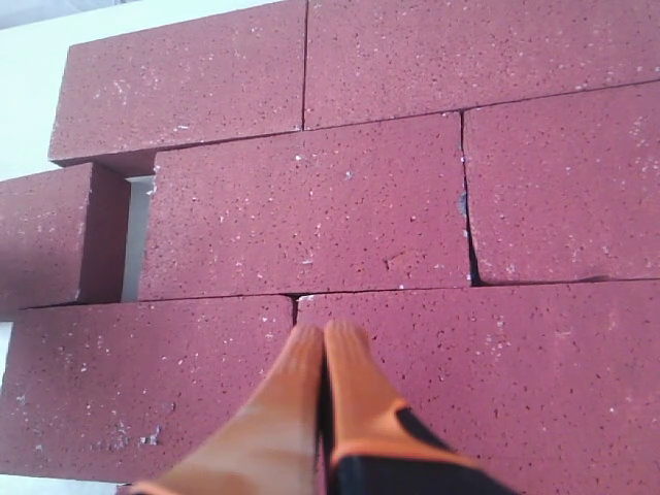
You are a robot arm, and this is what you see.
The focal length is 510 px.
In camera terms, does the TCP go up or down to point at the brick at pixel (x=532, y=376)?
Answer: down
Tell me how much farther the gripper must advance to line up with the brick at pixel (x=532, y=376). [cm] No need to be exact.
Answer: 13 centimeters
can u tell if the brick at pixel (x=532, y=376) is left or right of gripper
Answer: right
